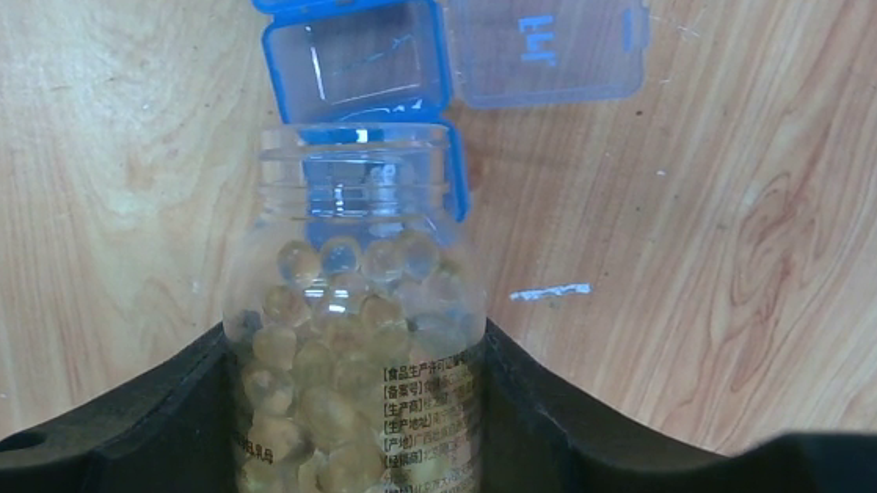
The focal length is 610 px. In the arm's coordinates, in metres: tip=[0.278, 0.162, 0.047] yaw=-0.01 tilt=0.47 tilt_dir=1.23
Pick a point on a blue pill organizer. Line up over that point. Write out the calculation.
Blue pill organizer: at (353, 52)
Going straight down, the gripper lands at: (361, 330)
Gap right in the image ~ 0.001 m
Gap up in the image ~ 0.063 m
Image right, in the arm's axes = (cos(yaw), sin(yaw)) = (cos(-0.01), sin(-0.01)) = (1.000, -0.010)
Image up, in the arm's axes = (-sin(yaw), cos(yaw)) = (0.010, 1.000)
Move = gap right * image right + gap up * image up = 0.001 * (1.000, -0.010) + 0.063 * (0.010, 1.000) = (0.002, 0.063) m
Target = tip + move = (0.278, 0.162) + (0.002, 0.063) = (0.280, 0.225) m
Length of the move = sqrt(0.002**2 + 0.063**2) = 0.063 m
Lined up before the move (within 0.02 m)? 0.063 >= 0.02, so no
